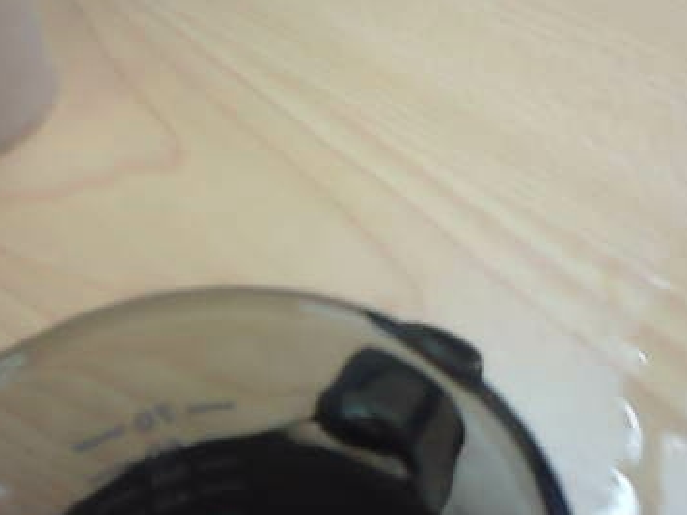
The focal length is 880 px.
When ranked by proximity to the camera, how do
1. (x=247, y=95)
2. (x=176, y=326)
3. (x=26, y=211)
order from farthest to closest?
(x=247, y=95) → (x=26, y=211) → (x=176, y=326)

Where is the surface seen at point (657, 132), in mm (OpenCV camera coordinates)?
(70, -28, 198)

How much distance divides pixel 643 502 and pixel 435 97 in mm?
110

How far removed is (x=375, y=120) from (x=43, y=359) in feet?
0.30

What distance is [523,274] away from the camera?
17.4 centimetres

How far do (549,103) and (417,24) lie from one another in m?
0.05

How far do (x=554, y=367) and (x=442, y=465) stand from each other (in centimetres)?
2.9

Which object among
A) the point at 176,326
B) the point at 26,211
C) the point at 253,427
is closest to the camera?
the point at 253,427

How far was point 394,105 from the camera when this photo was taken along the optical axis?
213mm

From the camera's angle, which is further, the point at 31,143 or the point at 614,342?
the point at 31,143

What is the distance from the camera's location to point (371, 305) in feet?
0.57

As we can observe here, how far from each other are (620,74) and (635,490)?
0.361 feet

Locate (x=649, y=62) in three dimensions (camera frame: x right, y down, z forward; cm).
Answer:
(7.4, -4.7, 21.4)

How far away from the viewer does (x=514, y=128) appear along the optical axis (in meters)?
0.20

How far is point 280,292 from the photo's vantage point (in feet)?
0.58

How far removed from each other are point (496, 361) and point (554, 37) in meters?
0.10

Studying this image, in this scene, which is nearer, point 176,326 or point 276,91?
point 176,326

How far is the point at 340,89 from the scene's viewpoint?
0.22m

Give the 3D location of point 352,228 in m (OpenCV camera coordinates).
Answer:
(0.002, -0.006, 0.187)

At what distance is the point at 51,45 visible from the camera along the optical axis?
0.24 metres

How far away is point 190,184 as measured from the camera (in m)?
0.20

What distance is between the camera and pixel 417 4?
0.24 meters

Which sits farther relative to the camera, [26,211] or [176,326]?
[26,211]
